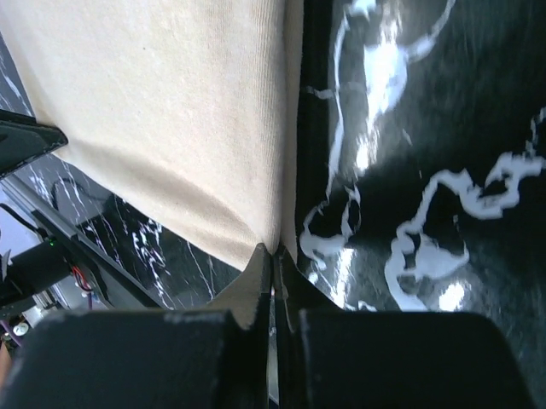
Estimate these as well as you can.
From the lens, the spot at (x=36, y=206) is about 52 cm away.
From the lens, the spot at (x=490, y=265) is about 10 cm away.
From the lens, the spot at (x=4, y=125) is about 23 cm away.
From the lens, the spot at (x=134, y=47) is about 15 cm away.
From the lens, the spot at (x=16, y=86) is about 31 cm away.
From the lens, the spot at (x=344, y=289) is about 15 cm away.
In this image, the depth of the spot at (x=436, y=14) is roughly 8 cm.
